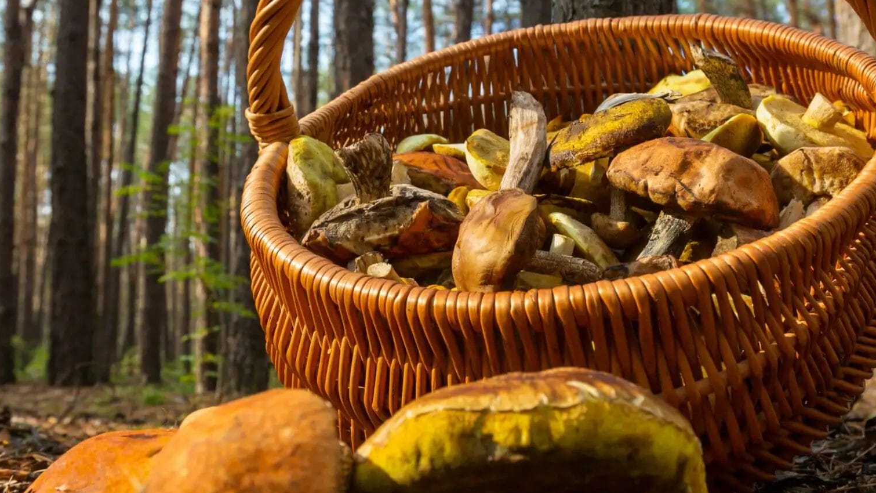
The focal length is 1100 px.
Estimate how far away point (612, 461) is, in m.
0.39
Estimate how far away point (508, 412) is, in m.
0.38
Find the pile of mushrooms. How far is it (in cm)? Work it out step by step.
Position in the image: (577, 185)
Edge pixels: (293, 225), (867, 145)
Size in the image = √((867 - 293)² + (225 - 145)²) = 580 px
Real size ≈ 31.0 cm
Distance = focal length · real size / size in the image = 1100 · 31.0 / 580 = 58.8 cm
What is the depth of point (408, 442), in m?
0.39
